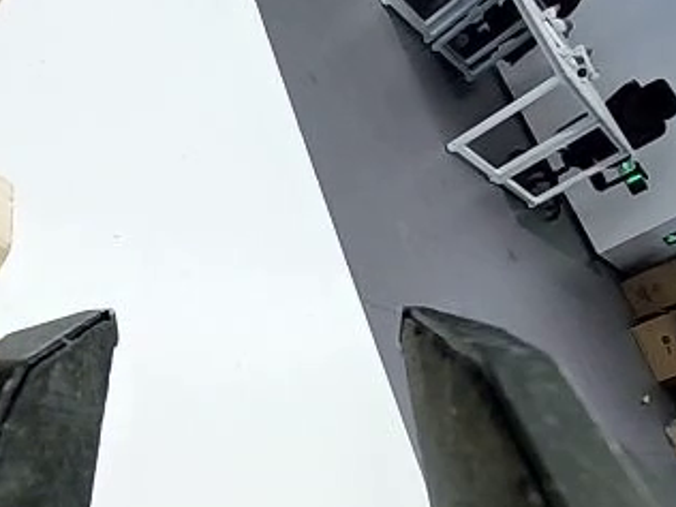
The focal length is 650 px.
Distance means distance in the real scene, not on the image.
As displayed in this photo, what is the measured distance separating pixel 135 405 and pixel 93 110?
0.165m

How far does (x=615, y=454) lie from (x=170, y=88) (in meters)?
0.382

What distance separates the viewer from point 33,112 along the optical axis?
0.983 ft

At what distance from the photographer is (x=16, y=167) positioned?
273 mm

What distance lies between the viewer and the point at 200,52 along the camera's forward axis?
45.5 centimetres

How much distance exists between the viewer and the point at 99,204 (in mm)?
301

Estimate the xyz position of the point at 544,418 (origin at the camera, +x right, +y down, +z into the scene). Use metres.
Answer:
(0.020, 0.016, 0.067)

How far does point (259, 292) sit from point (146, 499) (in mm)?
147

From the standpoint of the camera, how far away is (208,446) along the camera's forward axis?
274mm

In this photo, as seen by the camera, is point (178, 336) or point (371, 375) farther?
point (371, 375)

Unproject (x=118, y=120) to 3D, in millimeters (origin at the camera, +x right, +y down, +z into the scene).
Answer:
(-120, -72, 347)

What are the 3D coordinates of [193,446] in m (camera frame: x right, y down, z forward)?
(-0.062, 0.082, 0.268)

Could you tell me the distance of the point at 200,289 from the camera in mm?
324

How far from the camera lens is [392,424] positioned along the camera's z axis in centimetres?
39.3

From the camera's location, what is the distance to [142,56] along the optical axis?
0.397 meters

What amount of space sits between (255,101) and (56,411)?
0.429m

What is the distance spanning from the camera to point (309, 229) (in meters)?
0.439

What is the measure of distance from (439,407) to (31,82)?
0.299 meters

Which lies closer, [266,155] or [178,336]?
[178,336]

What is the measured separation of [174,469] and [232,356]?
74mm
